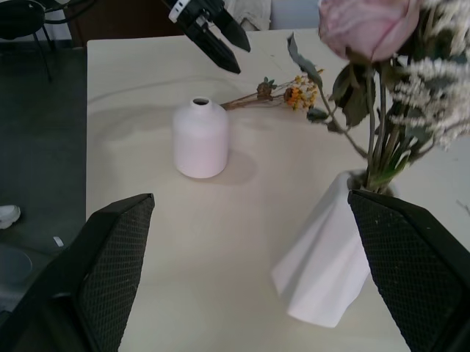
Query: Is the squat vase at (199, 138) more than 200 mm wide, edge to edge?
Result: No
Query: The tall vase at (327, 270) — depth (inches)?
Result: 9.1 in
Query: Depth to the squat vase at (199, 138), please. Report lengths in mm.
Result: 348 mm
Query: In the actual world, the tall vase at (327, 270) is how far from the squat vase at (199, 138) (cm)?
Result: 20.4 cm
